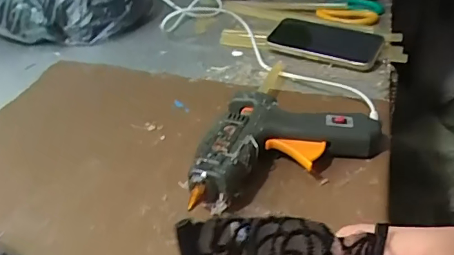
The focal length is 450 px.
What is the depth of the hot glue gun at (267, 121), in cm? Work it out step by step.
Edge pixels: (189, 190), (379, 121)
Real size ≈ 20.4 cm
Apparent size = √((379 − 189)² + (190 − 121)²) = 202 px
Distance = focal length × real size ÷ apparent size = 450 × 20.4 ÷ 202 = 45.4 cm
